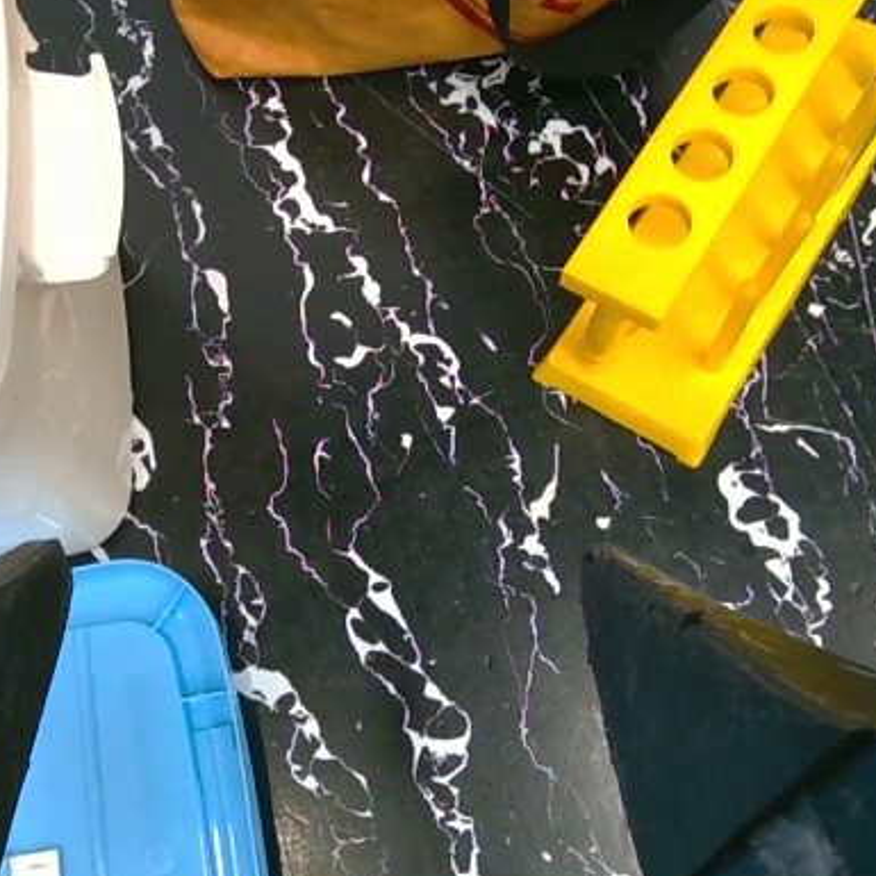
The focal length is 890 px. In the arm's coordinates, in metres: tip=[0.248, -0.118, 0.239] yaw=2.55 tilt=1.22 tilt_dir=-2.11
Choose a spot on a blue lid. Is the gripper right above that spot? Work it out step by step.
Blue lid: at (137, 856)
Where the gripper would land: (399, 684)
Offset right in the picture ≈ -0.104 m
Offset up in the picture ≈ -0.066 m
Picture right, in the arm's axes = (cos(yaw), sin(yaw)) = (cos(2.55), sin(2.55)) = (-0.830, 0.558)
Picture up, in the arm's axes = (-sin(yaw), cos(yaw)) = (-0.558, -0.830)
Move = offset right × picture right + offset up × picture up = -0.104 × (-0.830, 0.558) + (-0.066) × (-0.558, -0.830) = (0.123, -0.003) m
New position = tip + move = (0.248, -0.118) + (0.123, -0.003) = (0.371, -0.121) m
Length of the move = √(0.123² + (-0.003)²) = 0.123 m
Lined up (within 0.02 m)? 0.123 ≥ 0.02, so no
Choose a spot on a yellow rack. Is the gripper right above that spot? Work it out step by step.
Yellow rack: at (699, 253)
Where the gripper would land: (399, 684)
Offset right in the picture ≈ 0.112 m
Offset up in the picture ≈ 0.135 m
Picture right, in the arm's axes = (cos(yaw), sin(yaw)) = (cos(2.55), sin(2.55)) = (-0.830, 0.558)
Picture up, in the arm's axes = (-sin(yaw), cos(yaw)) = (-0.558, -0.830)
Move = offset right × picture right + offset up × picture up = 0.112 × (-0.830, 0.558) + 0.135 × (-0.558, -0.830) = (-0.168, -0.050) m
New position = tip + move = (0.248, -0.118) + (-0.168, -0.050) = (0.080, -0.168) m
Length of the move = √((-0.168)² + (-0.050)²) = 0.175 m
Lined up (within 0.02 m)? 0.175 ≥ 0.02, so no
